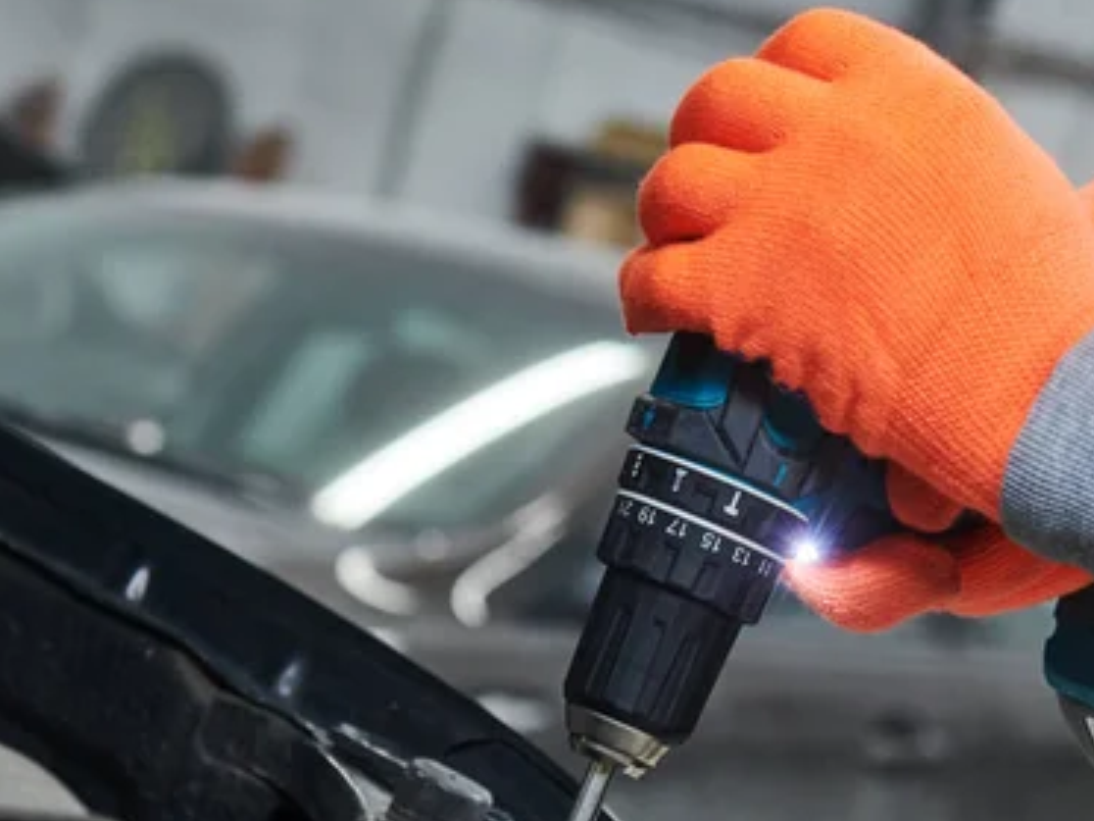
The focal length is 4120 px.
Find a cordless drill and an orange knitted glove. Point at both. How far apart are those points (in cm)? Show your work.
Cordless drill: pixel (733, 557), depth ~ 129.0 cm
Orange knitted glove: pixel (886, 286), depth ~ 123.8 cm
Offset in the image plane ~ 9.4 cm
Depth offset = 129.0 - 123.8 = 5.2 cm
Straight-line distance = sqrt(offset in the image plane**2 + depth offset**2) = sqrt(9.4**2 + 5.2**2) = 10.7 cm
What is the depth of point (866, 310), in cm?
123.6
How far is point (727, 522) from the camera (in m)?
1.284
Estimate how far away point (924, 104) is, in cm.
126.8
